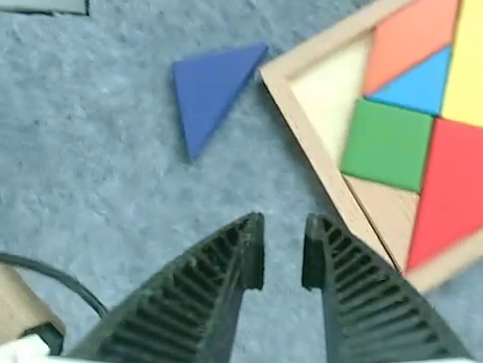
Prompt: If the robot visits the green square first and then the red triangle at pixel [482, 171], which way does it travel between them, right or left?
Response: right

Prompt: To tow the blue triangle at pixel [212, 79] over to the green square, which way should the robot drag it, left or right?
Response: right

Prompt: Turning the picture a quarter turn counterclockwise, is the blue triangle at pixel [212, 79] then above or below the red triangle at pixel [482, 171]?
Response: below

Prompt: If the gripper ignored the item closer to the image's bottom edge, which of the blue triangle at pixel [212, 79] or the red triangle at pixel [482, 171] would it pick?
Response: the blue triangle

